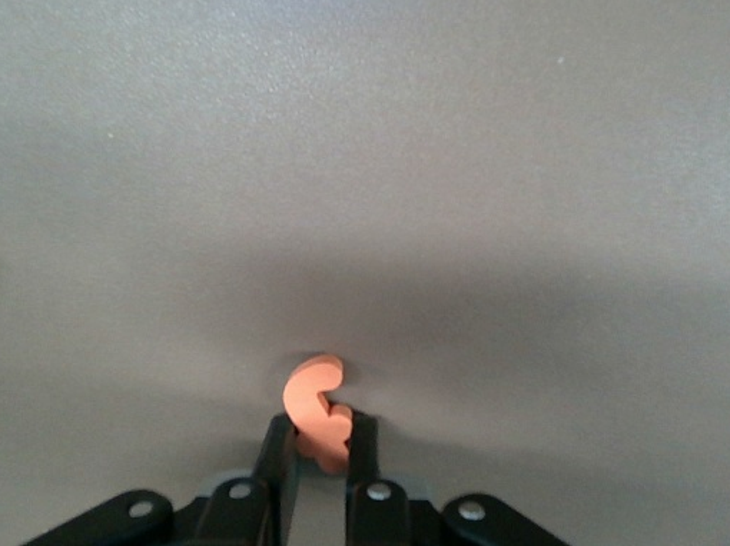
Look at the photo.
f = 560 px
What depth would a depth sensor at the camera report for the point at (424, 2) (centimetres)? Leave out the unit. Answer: 14.3
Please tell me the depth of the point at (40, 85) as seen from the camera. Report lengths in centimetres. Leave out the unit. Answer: 14.7
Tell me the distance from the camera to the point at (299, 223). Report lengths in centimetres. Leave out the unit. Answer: 15.3
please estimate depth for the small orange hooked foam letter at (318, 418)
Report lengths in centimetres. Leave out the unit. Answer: 15.3
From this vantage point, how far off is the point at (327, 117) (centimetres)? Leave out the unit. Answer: 14.8
